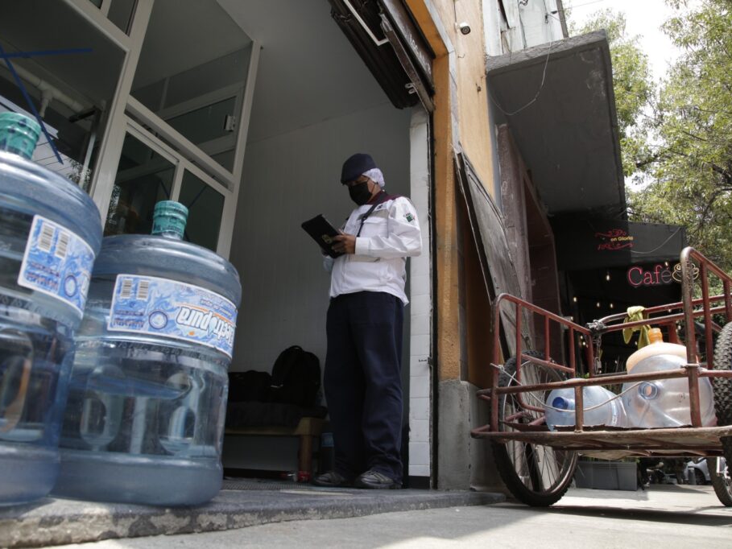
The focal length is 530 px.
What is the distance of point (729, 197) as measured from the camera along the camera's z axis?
1271cm

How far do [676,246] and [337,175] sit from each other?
5005mm

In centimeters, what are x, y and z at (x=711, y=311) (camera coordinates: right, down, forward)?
(176, 19, 275)

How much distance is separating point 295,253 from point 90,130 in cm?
306

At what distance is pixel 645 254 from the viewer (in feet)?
23.8

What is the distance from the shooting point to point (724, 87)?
12612 millimetres

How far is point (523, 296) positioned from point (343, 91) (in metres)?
2.74

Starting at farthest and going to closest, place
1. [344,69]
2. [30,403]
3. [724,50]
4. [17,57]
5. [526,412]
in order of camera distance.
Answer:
1. [724,50]
2. [344,69]
3. [526,412]
4. [17,57]
5. [30,403]

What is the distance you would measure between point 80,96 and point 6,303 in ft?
6.87

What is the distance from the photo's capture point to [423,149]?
3780 mm

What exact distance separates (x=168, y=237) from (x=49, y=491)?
68cm

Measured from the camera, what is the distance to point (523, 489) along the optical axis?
9.46 ft

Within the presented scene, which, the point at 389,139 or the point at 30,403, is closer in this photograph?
the point at 30,403

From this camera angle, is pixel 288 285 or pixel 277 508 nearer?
pixel 277 508

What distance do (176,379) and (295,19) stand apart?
12.7ft

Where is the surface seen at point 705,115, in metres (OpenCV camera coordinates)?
(8.18, -3.84, 13.00)

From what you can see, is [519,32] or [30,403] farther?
[519,32]

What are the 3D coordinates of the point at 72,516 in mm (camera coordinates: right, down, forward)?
(-488, 403, 872)

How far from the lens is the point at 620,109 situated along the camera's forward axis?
15448 mm

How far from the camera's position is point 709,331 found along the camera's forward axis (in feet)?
8.24

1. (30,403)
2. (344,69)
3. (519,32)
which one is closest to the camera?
(30,403)

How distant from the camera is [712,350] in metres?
2.57

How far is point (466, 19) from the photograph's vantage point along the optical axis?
5.09 meters
